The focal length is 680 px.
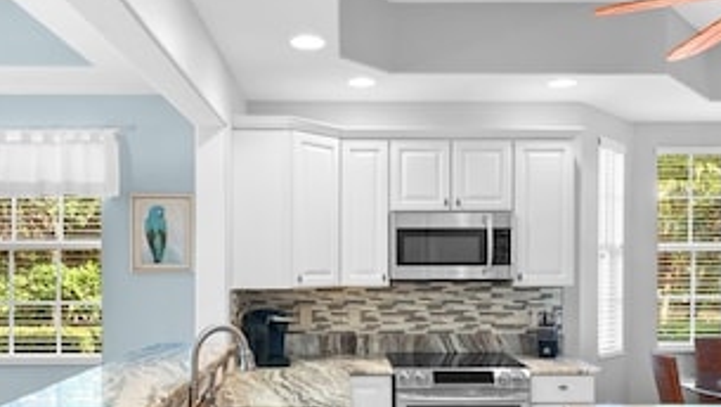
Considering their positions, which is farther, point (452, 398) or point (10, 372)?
point (10, 372)

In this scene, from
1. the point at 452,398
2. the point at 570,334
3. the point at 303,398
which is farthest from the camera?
the point at 570,334

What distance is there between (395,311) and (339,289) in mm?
397

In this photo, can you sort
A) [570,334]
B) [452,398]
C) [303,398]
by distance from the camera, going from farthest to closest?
[570,334] > [452,398] > [303,398]

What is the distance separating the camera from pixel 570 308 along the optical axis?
4.29 meters

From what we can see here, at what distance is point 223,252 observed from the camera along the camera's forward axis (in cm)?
386

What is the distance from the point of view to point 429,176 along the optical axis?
4.18 m

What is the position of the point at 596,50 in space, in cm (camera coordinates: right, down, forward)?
(133, -84, 377)

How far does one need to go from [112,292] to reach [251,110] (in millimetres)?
1475

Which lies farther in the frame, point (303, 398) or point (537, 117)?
point (537, 117)

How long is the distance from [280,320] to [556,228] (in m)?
1.77

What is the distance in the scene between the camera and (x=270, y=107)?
4589 mm

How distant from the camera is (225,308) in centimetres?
383

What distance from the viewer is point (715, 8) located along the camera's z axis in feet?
12.1

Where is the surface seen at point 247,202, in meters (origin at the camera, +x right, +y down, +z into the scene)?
(-0.63, 0.01, 4.08)

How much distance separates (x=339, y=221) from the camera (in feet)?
13.8

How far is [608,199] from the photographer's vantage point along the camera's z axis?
4567 mm

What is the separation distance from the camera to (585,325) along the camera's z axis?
14.0 feet

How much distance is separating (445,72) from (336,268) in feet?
4.32

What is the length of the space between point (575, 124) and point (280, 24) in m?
2.13

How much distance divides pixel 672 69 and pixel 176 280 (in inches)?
131

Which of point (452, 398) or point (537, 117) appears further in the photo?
point (537, 117)

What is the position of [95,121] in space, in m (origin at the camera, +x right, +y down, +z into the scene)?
(-1.65, -0.49, 4.67)
